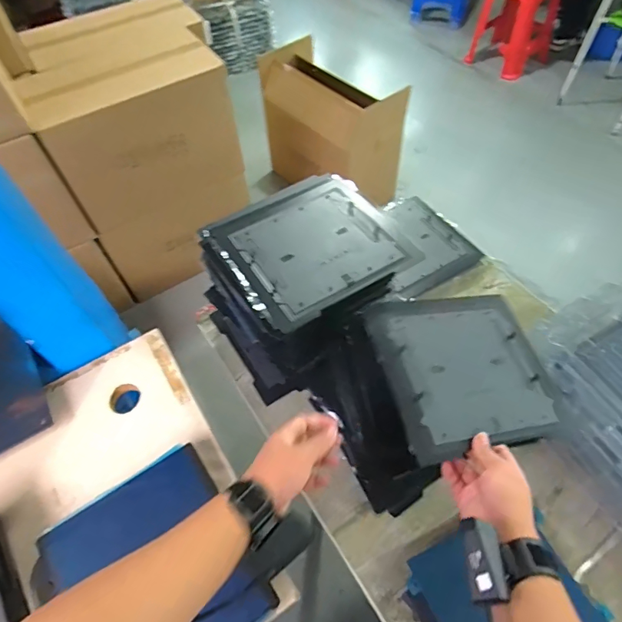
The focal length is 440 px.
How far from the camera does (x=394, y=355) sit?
2.016 ft

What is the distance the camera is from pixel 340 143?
2054 mm

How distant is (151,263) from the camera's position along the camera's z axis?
80.11 inches

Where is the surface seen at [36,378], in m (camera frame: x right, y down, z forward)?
(-0.498, 0.122, 0.801)

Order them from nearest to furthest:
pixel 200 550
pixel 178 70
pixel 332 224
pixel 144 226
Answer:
1. pixel 200 550
2. pixel 332 224
3. pixel 178 70
4. pixel 144 226

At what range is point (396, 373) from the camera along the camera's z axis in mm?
598

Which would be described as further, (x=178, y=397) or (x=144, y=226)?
(x=144, y=226)

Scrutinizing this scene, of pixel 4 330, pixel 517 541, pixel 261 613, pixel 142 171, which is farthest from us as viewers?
pixel 142 171

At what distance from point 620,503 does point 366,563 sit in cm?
40.1

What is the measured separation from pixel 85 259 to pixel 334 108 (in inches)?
50.42

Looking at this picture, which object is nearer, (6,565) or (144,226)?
(6,565)

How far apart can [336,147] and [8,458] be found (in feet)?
5.892

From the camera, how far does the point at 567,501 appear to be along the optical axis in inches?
28.30

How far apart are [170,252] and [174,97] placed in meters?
0.716

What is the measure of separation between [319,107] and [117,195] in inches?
39.22

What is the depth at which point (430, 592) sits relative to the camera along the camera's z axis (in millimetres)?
615

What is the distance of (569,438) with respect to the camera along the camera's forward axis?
2.243 ft

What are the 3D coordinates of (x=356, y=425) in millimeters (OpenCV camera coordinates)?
(73, 183, 704)

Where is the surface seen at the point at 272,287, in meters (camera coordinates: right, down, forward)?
(-0.057, -0.035, 0.662)

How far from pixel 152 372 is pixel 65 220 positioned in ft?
3.942

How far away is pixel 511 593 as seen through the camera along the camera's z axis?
0.414m

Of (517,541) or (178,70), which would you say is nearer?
(517,541)

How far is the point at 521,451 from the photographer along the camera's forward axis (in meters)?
0.746
